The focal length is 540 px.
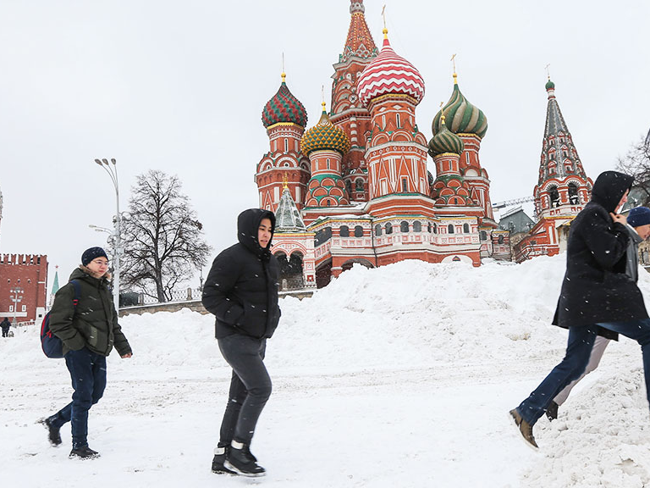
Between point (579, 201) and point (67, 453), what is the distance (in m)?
42.8

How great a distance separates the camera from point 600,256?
3.40m

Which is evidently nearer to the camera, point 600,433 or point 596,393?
point 600,433

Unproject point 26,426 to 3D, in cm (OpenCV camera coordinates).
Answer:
(-286, 175, 518)

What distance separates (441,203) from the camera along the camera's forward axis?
125ft

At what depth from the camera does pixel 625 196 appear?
3718mm

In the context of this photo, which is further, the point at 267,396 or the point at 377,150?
the point at 377,150

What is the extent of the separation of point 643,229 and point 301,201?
37229 millimetres

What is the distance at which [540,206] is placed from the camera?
42759mm

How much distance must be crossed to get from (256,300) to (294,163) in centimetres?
3784

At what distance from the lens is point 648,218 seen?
3.91m

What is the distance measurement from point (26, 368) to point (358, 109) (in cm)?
3467

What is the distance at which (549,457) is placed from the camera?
3429 millimetres

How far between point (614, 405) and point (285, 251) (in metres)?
27.8

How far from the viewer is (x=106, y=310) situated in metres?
4.39

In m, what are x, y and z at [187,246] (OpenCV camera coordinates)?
(-8.62, 0.13, 33.81)

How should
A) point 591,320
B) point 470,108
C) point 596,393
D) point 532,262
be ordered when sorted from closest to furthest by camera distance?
point 591,320, point 596,393, point 532,262, point 470,108

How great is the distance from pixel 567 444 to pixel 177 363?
31.0 ft

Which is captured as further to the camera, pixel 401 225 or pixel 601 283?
pixel 401 225

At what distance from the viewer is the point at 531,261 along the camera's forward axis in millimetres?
17354

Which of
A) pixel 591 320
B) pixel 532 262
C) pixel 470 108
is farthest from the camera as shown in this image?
pixel 470 108

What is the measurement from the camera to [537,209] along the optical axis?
1717 inches

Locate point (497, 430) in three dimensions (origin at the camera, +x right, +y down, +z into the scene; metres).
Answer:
(1.37, 1.48, 4.27)
